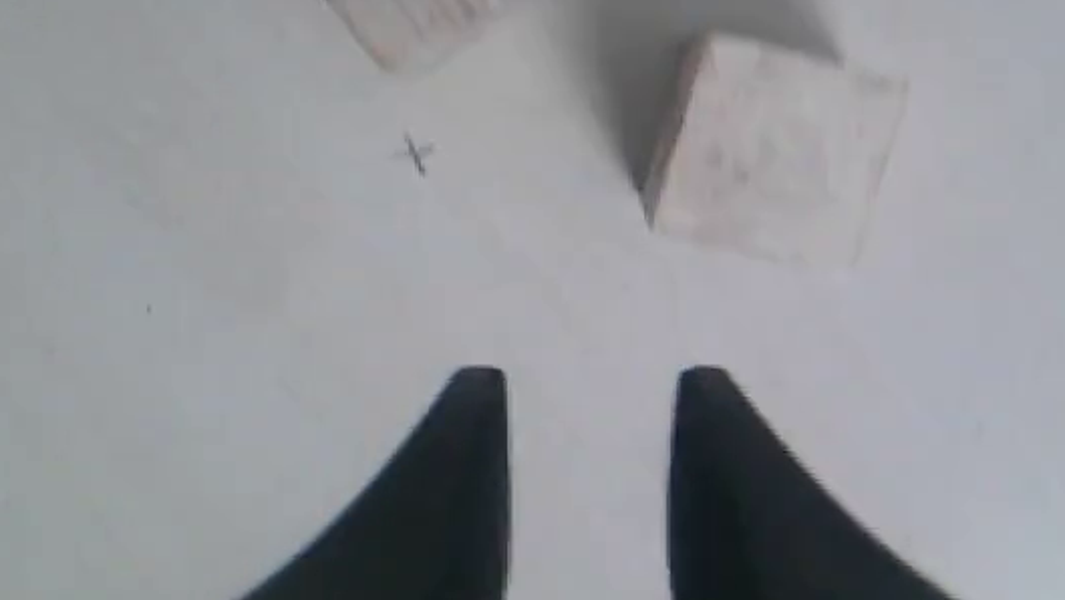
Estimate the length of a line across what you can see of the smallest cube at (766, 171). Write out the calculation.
Real size ≈ 3.8 cm
Edges: (744, 252), (800, 52)
Apparent size = √((800 - 744)² + (252 - 52)²) = 208 px
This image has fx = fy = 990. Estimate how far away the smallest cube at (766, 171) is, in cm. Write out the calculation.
Depth = focal length × real size / apparent size = 990 × 3.8 / 208 = 18.1 cm
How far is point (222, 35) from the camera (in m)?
0.220
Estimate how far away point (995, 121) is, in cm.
22.1
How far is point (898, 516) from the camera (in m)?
0.235
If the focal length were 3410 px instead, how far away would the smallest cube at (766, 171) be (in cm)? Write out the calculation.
Depth = focal length × real size / apparent size = 3410 × 3.8 / 208 = 62.3 cm
